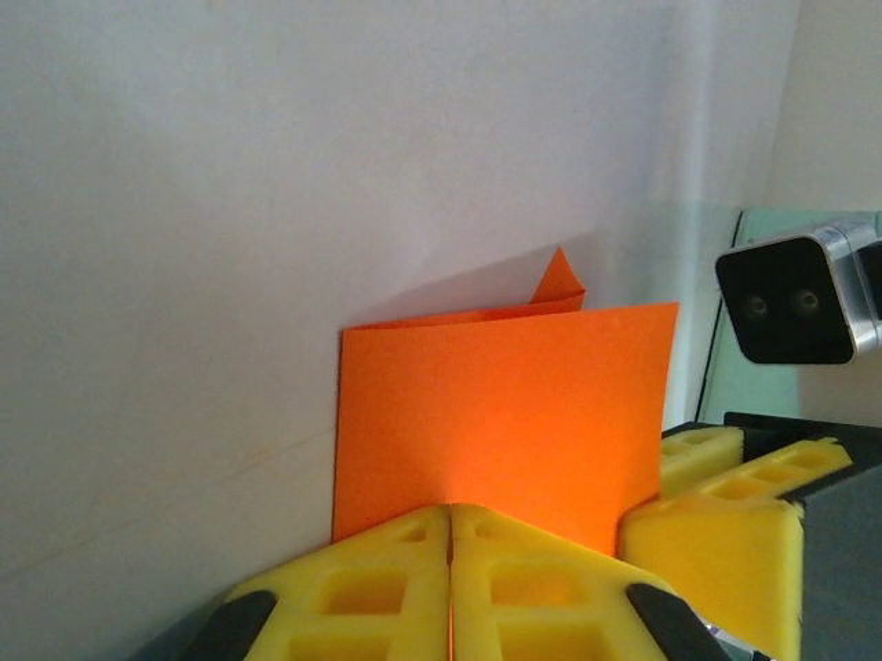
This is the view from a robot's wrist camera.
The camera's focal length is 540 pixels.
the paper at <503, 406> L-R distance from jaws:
0.01 meters to the right
